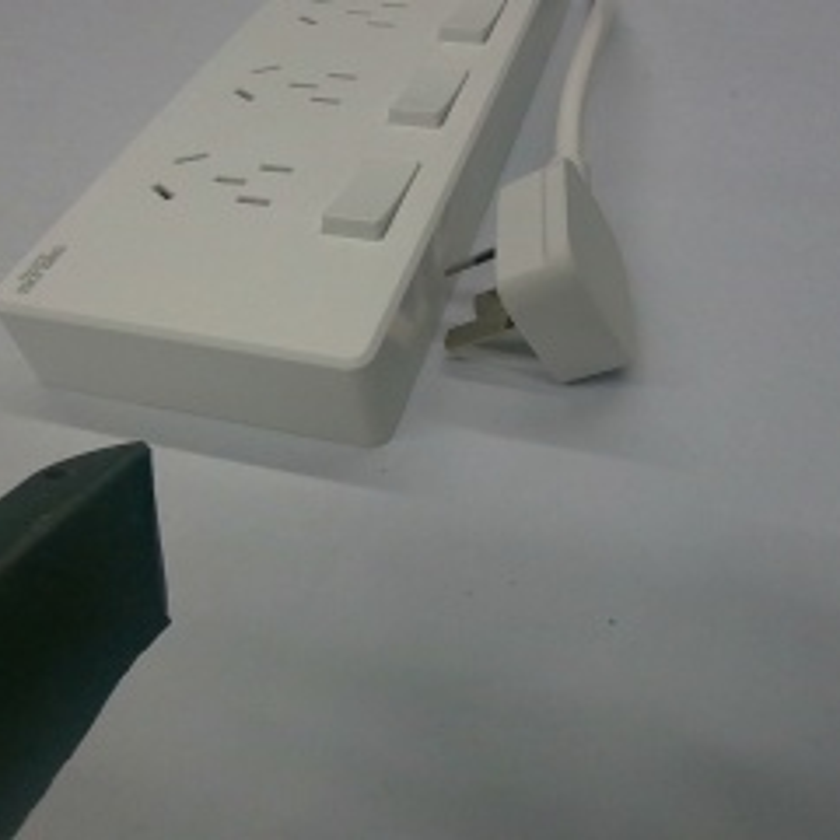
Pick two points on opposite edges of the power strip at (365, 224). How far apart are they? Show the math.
Real size ≈ 12.5 cm
Endpoints: (54, 224), (607, 224)
Size in pixels = 607 - 54 = 553 px
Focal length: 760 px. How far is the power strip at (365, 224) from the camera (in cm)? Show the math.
Depth = focal length × real size / size in pixels = 760 × 12.5 / 553 = 17.2 cm
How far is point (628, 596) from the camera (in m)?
0.14
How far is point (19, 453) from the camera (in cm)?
16.3
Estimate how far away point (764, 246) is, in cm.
19.1
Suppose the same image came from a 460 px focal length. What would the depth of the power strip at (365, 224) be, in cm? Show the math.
Depth = focal length × real size / size in pixels = 460 × 12.5 / 553 = 10.4 cm
